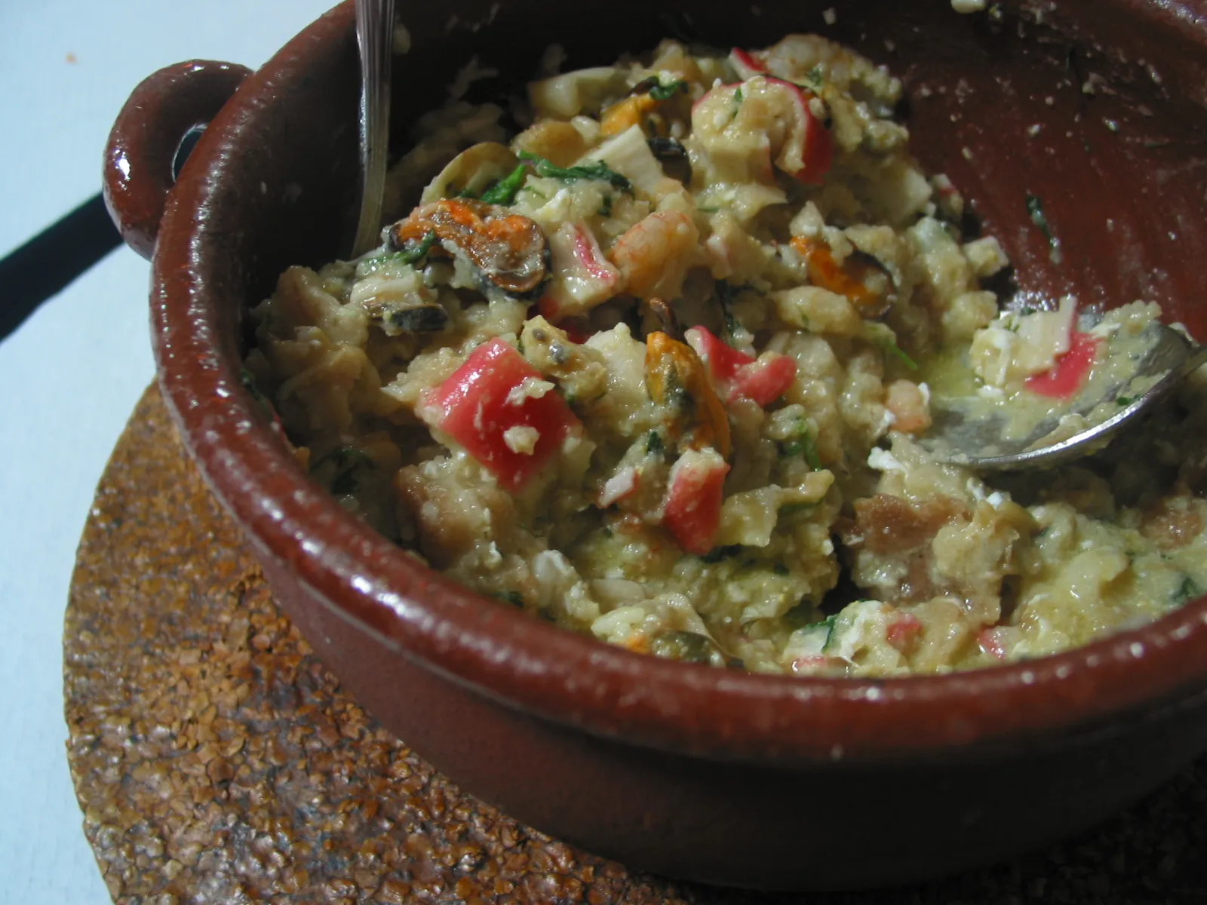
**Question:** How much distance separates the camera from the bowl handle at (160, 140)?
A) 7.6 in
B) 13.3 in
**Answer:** B) 13.3 in

